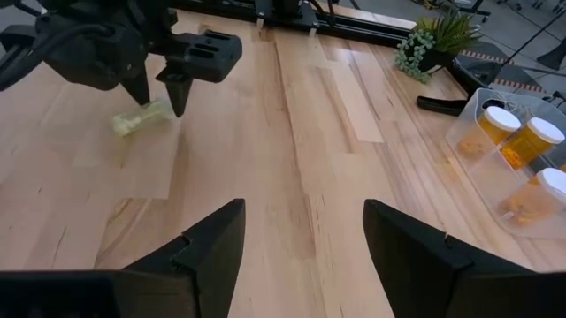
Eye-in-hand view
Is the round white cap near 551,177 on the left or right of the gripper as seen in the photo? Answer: The answer is right.
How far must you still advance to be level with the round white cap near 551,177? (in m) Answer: That'd be 0.192 meters.
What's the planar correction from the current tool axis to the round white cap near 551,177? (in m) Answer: Move 0.286 meters right and 0.071 meters down.
